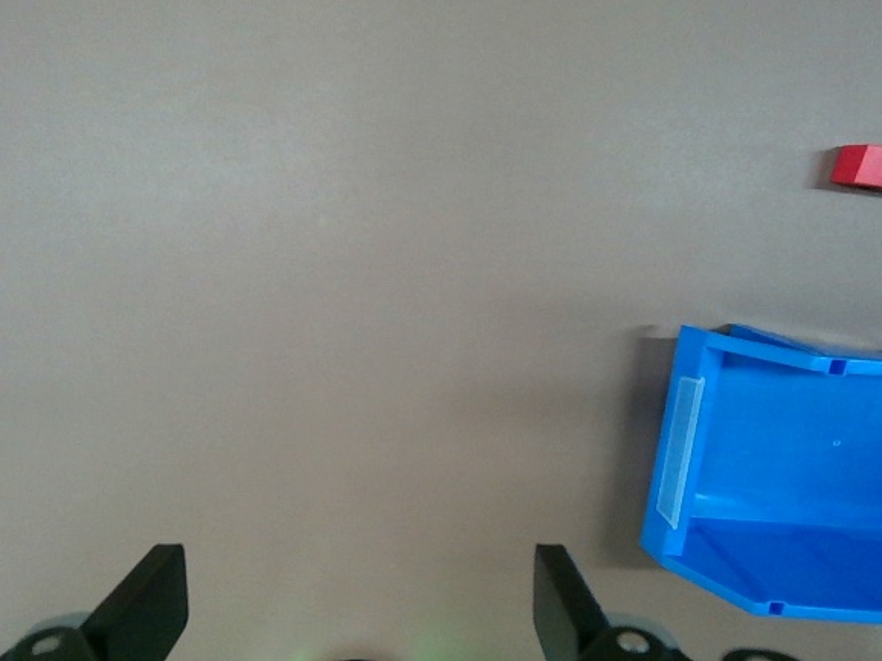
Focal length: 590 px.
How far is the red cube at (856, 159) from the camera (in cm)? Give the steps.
Physical span ≈ 4.0 cm
Endpoints: (856, 145), (856, 187)
Apparent span = 187 - 145 = 42 px
Distance = focal length × physical span / apparent span = 590 × 4.0 / 42 = 56.2 cm
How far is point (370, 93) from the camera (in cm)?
57.4
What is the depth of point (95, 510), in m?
0.67
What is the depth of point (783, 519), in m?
0.64
